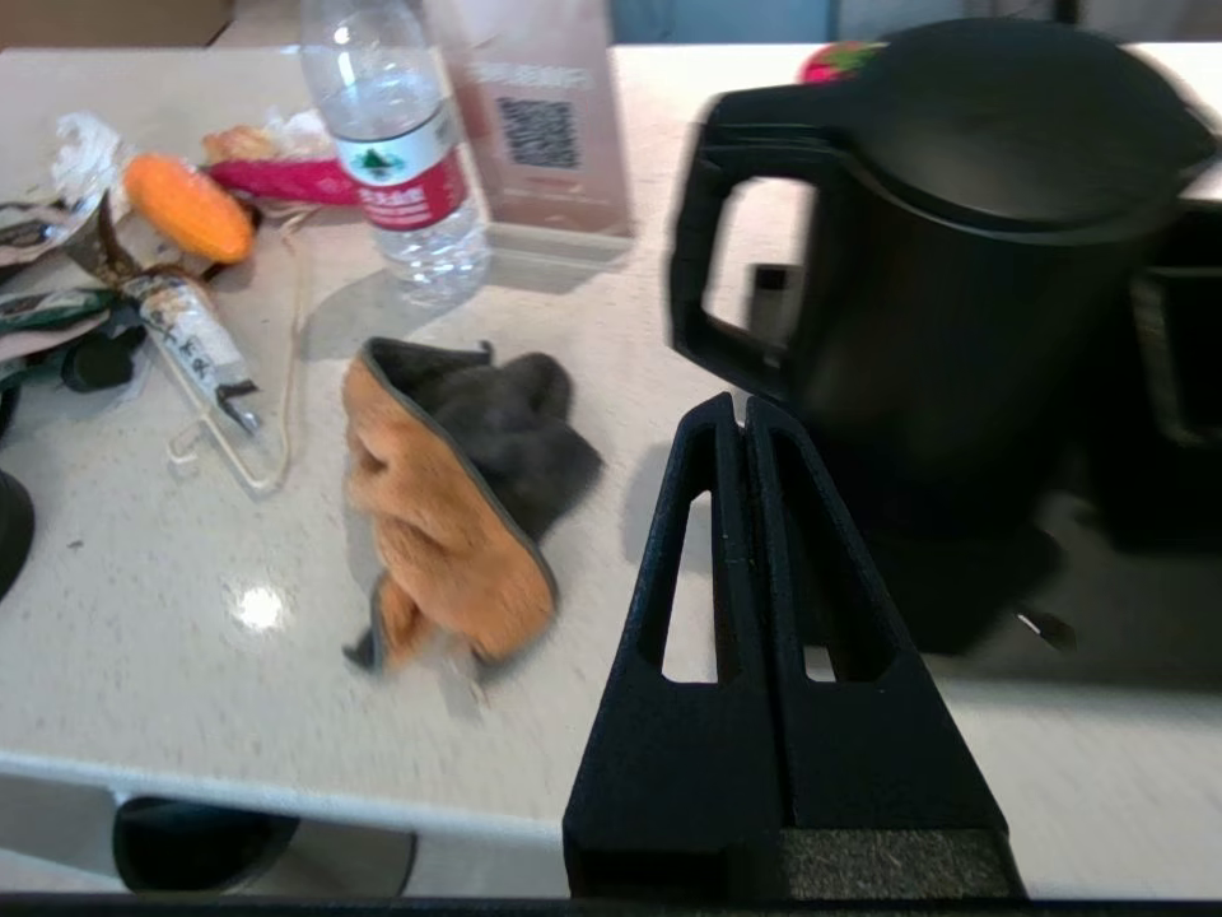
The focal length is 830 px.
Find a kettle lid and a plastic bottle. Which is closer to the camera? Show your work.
Kettle lid: pixel (1015, 125), depth ≈ 26.3 cm
Plastic bottle: pixel (364, 49), depth ≈ 39.5 cm
Comparison: 26.3 < 39.5
Closer to the camera: kettle lid
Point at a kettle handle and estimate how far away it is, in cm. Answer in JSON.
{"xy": [765, 138], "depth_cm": 28.4}
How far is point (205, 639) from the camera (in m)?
0.392
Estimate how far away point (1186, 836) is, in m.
0.324
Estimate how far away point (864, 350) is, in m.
0.314
